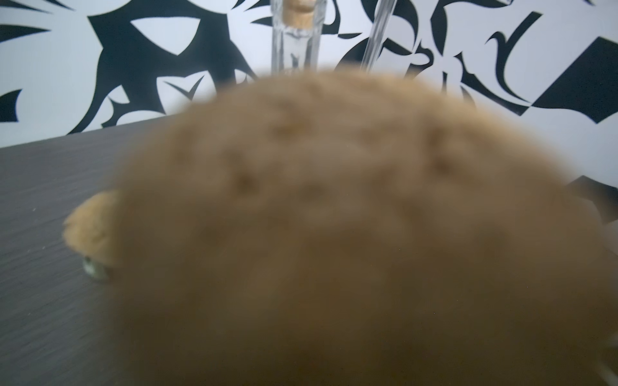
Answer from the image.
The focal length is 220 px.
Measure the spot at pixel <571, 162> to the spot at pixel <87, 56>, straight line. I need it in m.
0.979

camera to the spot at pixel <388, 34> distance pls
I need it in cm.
70.3

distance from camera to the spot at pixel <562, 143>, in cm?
47.4

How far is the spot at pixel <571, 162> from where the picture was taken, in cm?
47.0

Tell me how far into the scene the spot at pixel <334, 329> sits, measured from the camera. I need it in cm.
7.3

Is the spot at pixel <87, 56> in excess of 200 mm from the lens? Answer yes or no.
yes

